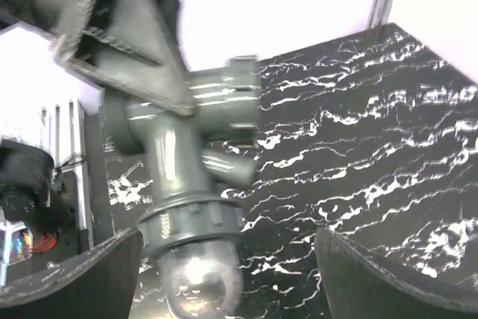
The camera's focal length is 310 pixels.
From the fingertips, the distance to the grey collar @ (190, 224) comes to 3.0 centimetres.
